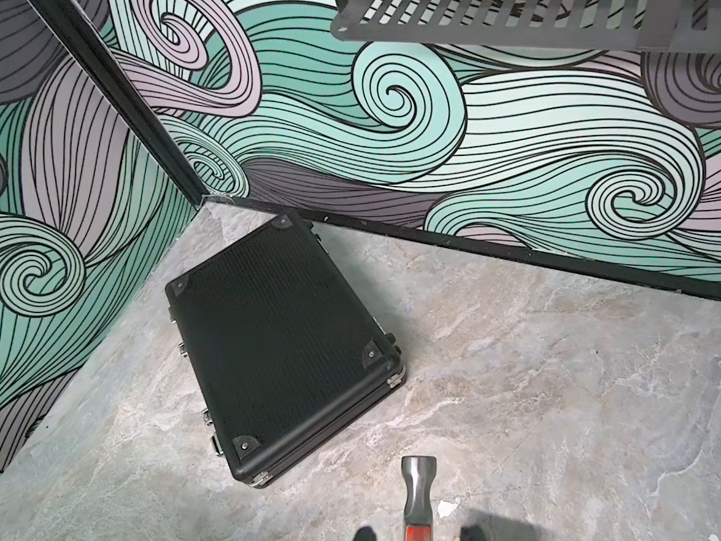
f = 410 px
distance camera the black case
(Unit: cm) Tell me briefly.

About 48.0 centimetres.

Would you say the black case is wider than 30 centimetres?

no

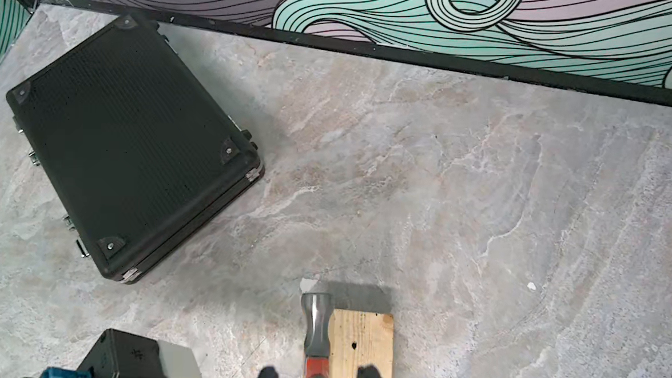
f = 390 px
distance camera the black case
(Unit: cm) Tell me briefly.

About 46.0 centimetres.

